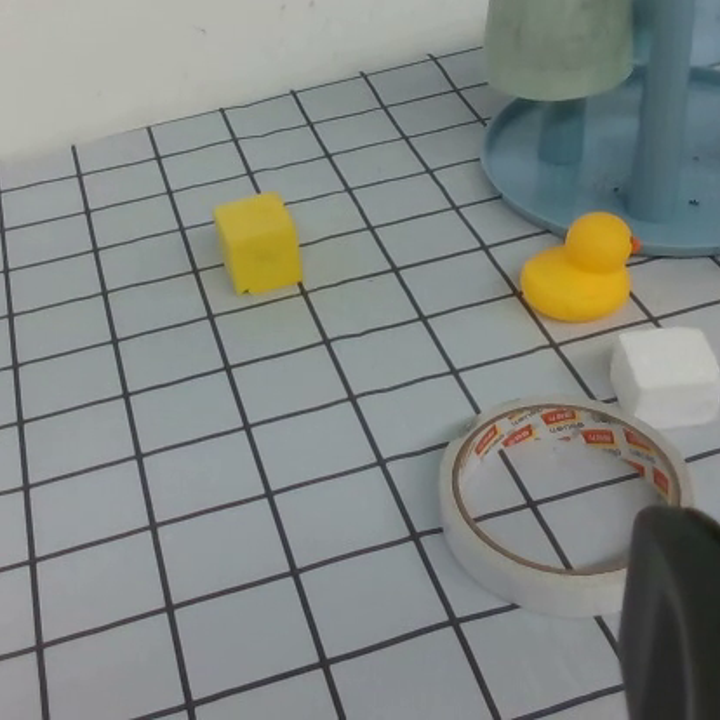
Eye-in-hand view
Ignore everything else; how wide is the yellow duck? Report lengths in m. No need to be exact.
about 0.05 m
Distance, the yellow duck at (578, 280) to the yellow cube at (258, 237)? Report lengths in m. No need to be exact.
about 0.15 m
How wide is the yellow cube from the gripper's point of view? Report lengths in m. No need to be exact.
about 0.04 m
